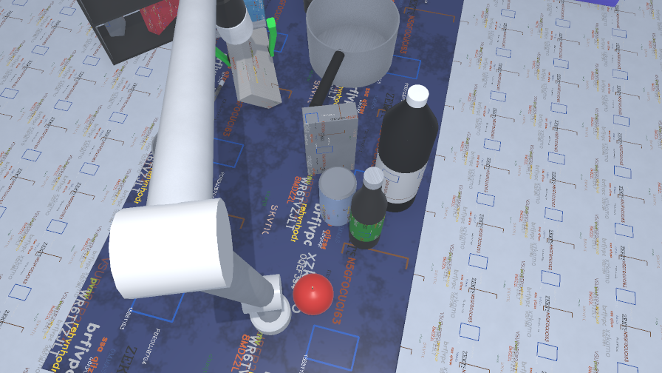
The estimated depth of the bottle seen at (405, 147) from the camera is 0.748 m.
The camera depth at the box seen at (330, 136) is 0.879 m.
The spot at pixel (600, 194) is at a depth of 1.872 m.
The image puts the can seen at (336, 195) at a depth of 0.835 m.
